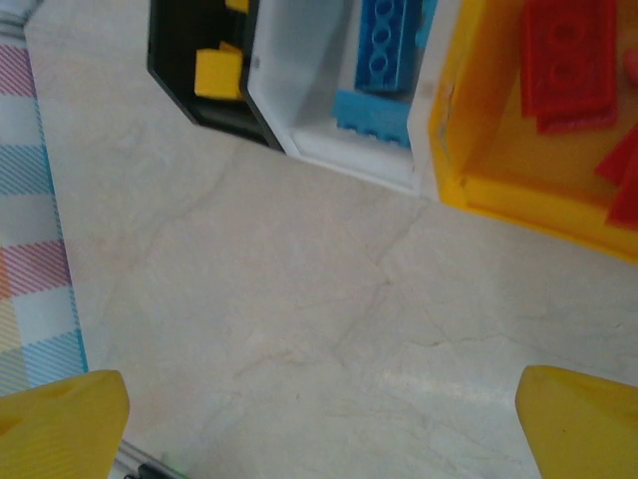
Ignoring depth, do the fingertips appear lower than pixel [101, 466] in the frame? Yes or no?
No
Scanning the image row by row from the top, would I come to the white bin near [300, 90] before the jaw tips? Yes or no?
Yes
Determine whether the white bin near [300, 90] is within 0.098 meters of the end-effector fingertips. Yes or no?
No
